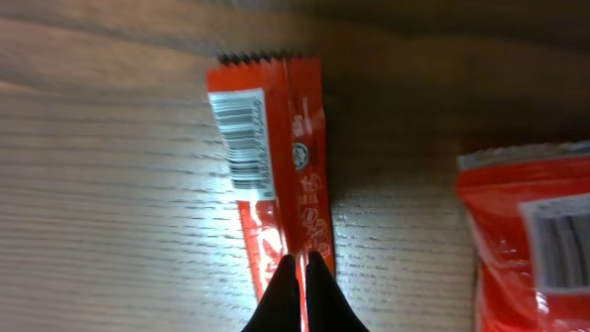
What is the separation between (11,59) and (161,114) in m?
0.052

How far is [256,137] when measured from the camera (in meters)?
0.090

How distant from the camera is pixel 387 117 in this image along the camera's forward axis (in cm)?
9.7

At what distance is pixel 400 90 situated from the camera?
9.4cm

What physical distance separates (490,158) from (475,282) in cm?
5.7

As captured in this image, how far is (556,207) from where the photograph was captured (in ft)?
0.238

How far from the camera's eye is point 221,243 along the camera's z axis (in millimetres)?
118

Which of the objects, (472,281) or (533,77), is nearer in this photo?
(533,77)

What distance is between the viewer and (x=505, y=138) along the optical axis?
96 mm

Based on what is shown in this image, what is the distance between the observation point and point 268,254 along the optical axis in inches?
3.98

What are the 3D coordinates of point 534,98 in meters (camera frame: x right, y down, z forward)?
(0.069, -0.019, 0.091)

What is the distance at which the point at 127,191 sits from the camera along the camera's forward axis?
4.52 inches

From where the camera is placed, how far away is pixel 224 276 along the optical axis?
123 mm

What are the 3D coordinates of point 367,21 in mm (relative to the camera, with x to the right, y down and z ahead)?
(20, -40, 89)

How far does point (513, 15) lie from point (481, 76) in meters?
0.017

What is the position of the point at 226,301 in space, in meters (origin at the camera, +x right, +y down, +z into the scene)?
(-0.027, 0.054, 0.127)

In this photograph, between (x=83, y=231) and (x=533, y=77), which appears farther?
(x=83, y=231)

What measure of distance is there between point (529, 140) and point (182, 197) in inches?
4.42

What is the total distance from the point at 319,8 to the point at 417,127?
4.5cm
